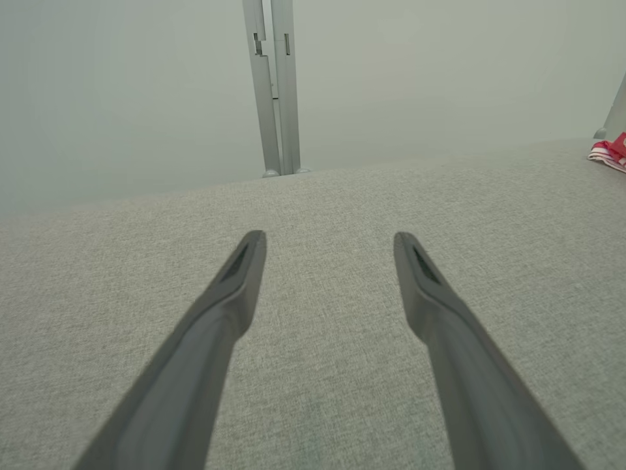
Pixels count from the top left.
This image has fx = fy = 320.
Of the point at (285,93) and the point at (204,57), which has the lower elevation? The point at (285,93)
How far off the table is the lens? 15.9 centimetres
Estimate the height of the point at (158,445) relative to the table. 10.1 centimetres
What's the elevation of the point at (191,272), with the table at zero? 0.0 centimetres
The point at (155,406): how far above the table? 10.3 centimetres
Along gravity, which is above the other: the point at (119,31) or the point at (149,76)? The point at (119,31)
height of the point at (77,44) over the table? 12.3 centimetres
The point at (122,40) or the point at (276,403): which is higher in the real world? The point at (122,40)
